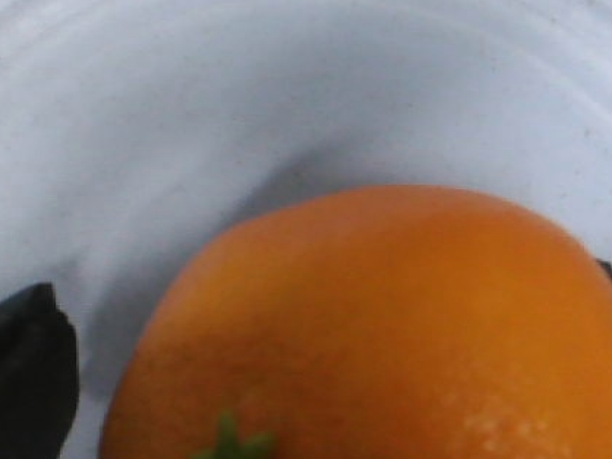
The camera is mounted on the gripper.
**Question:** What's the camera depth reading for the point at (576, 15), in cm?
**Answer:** approx. 13.6 centimeters

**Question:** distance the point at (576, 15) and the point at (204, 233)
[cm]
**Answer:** approx. 8.4 centimeters

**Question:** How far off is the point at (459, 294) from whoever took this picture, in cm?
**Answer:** approx. 7.6 centimeters

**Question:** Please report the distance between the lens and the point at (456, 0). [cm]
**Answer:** approx. 14.0 centimeters

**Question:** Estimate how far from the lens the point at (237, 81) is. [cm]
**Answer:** approx. 14.4 centimeters

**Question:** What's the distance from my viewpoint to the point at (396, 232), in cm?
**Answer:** approx. 8.1 centimeters

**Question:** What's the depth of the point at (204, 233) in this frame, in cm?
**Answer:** approx. 14.1 centimeters

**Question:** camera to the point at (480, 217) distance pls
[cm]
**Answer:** approx. 8.5 centimeters

